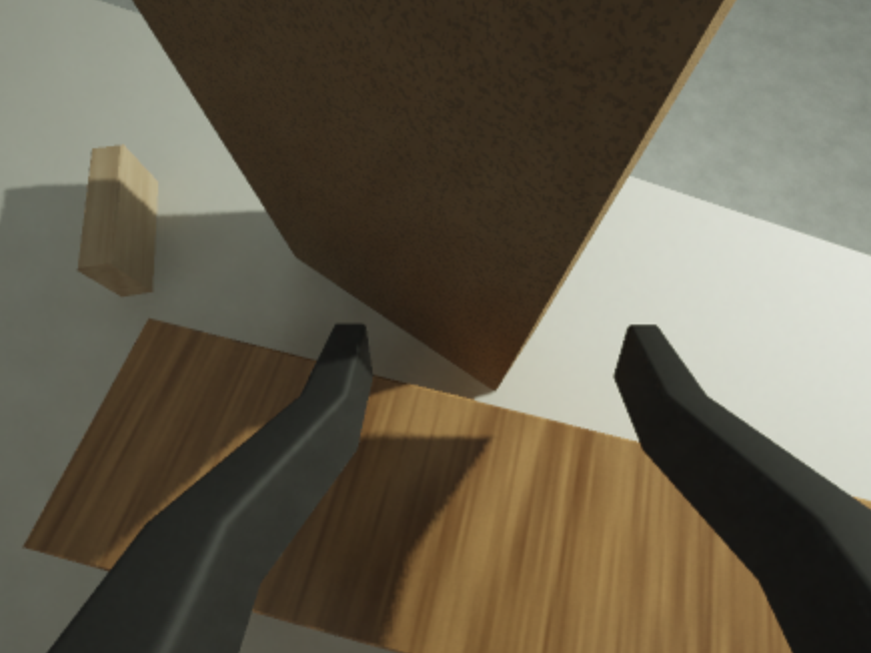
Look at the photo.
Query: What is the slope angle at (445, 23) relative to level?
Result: 90 deg
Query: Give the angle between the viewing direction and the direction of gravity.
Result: 19 deg
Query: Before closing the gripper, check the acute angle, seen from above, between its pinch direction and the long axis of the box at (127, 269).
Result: 78 deg
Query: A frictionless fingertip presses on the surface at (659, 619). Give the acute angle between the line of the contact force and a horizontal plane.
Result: 90 deg
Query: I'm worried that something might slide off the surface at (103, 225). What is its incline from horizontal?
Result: 1 deg
